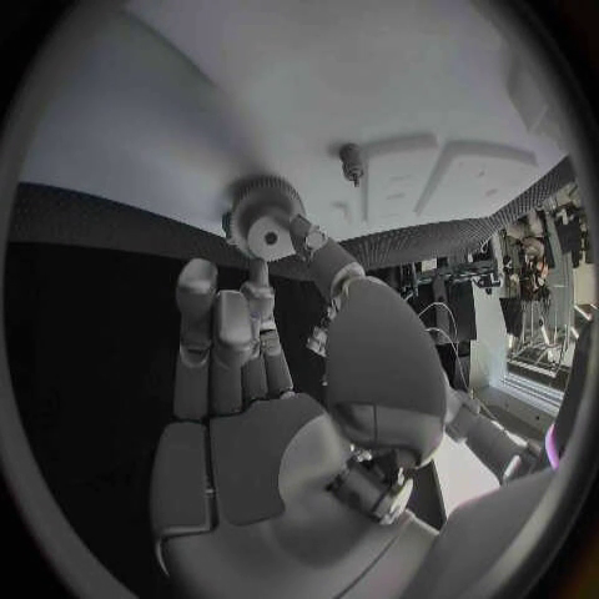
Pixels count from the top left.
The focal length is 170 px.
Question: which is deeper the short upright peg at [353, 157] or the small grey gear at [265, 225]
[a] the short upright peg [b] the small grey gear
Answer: [b]

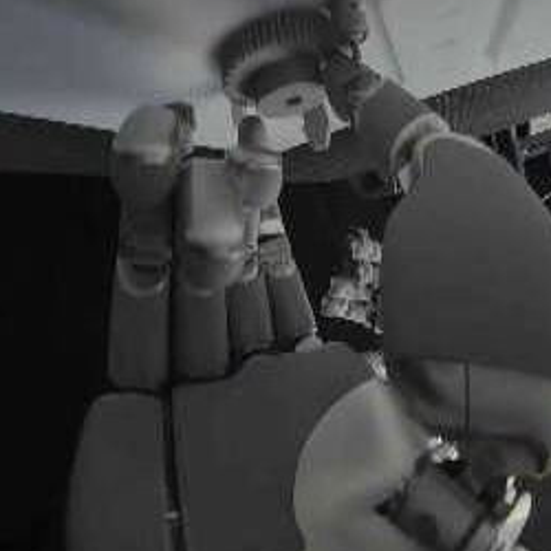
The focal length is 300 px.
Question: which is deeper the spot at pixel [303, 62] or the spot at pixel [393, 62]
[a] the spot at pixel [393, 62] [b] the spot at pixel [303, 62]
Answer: [a]

